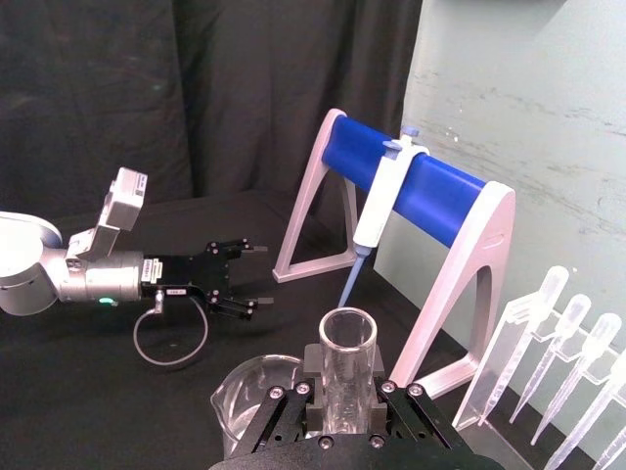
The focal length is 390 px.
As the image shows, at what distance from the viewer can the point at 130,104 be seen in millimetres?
705

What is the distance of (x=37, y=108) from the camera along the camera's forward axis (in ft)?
2.139

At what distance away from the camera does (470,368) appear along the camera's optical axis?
19.38 inches

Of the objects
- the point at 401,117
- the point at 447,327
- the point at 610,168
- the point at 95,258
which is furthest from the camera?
the point at 447,327

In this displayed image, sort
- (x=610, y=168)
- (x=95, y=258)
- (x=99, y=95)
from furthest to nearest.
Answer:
(x=99, y=95) > (x=610, y=168) > (x=95, y=258)

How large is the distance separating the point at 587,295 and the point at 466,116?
0.408 meters

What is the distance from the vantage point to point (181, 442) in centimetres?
39.1

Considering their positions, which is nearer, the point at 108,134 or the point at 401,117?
the point at 108,134

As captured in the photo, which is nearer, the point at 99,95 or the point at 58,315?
the point at 58,315

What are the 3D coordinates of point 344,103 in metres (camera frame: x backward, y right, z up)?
(-0.866, 0.073, 0.299)

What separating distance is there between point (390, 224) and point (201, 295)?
0.712m

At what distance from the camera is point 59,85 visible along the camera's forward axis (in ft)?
2.125

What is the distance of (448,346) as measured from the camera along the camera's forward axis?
1.786 feet

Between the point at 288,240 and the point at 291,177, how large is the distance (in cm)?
36.0

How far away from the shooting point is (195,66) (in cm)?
74.0

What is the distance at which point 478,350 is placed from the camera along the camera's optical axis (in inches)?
18.90

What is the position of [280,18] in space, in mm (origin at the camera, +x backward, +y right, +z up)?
(-749, -62, 426)

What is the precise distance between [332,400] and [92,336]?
18.52 inches

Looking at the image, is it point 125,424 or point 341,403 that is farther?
point 125,424

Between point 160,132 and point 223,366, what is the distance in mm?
496

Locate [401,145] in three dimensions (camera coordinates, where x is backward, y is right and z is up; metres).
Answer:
(-0.399, 0.093, 0.094)

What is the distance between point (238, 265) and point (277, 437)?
0.560 metres

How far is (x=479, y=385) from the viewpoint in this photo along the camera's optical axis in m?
0.383
